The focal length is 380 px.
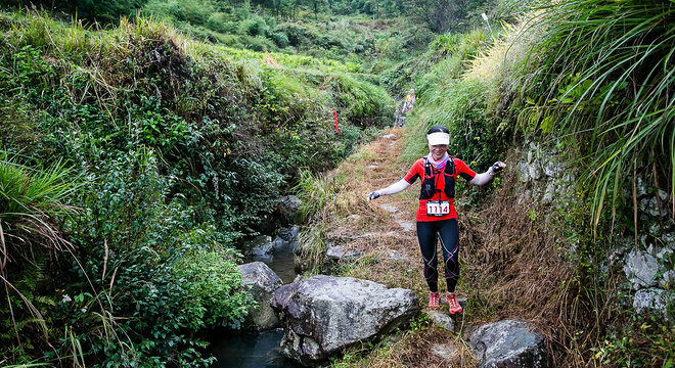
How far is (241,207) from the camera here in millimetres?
6895

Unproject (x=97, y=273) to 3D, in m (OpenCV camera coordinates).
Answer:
(-1.99, 0.74, 3.13)

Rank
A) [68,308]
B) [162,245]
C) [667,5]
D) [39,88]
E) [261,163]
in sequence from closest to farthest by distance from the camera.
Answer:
[667,5] < [68,308] < [162,245] < [39,88] < [261,163]

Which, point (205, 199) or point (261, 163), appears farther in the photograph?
point (261, 163)

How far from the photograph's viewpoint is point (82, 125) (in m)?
4.83

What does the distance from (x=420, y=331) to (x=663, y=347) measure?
1787 millimetres

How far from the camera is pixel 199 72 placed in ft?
20.7

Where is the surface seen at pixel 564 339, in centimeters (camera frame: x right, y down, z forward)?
(163, 112, 272)

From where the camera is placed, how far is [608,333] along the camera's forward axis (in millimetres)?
2488

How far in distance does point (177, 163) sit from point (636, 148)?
5.30 m

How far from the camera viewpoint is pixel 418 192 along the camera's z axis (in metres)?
6.59

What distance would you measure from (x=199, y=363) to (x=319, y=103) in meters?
7.52

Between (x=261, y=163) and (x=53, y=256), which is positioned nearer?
(x=53, y=256)

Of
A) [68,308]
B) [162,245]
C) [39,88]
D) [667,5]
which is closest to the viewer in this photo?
[667,5]

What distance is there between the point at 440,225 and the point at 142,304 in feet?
8.97

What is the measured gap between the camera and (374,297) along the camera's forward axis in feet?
12.3

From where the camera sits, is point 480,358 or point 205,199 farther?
point 205,199

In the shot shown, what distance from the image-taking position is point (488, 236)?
419cm

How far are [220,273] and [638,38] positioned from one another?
4.27 meters

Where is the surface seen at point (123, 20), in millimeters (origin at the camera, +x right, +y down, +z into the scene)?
(-3365, -2562, 5941)

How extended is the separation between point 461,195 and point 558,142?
2.15 meters

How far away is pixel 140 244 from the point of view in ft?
11.2

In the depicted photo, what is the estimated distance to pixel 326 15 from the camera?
3741 centimetres
